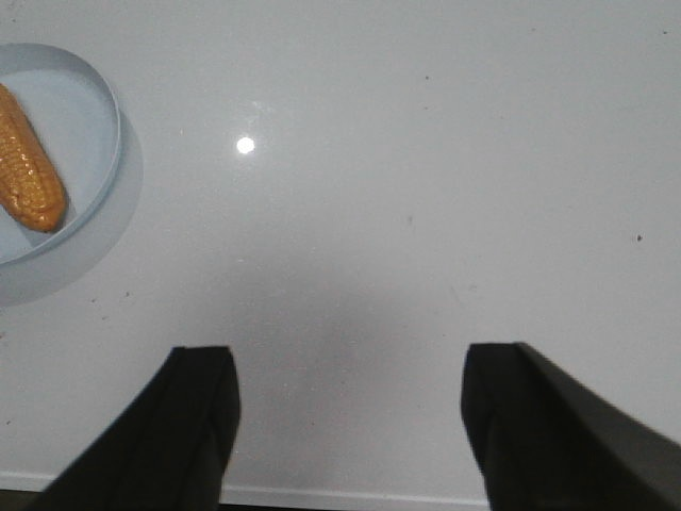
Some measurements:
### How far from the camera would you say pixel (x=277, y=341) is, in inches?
roughly 13.3 in

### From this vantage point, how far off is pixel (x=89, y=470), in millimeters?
roughly 76 mm

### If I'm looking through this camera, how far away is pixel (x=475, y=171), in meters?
roughly 0.373 m

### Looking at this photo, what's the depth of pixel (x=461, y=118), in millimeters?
roughly 389 mm

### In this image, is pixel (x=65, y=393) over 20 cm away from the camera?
yes

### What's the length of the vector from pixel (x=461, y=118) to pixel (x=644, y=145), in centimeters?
roughly 12.8 cm

